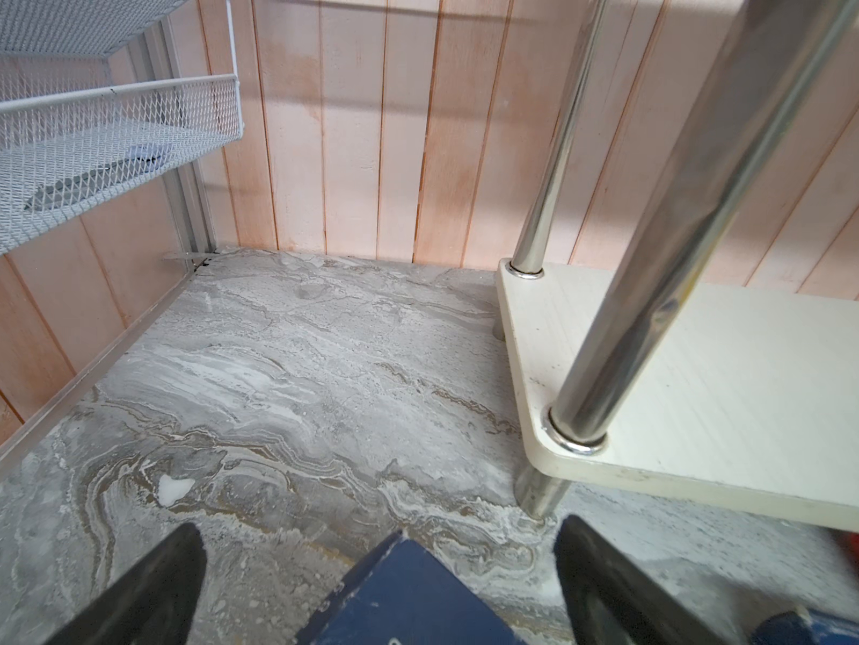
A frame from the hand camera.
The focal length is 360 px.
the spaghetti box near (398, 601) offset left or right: Right by 0.3in.
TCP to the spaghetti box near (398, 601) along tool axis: 0.4in.
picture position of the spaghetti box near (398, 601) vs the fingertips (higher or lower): Lower.
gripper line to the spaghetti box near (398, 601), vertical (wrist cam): Down by 1.6in.
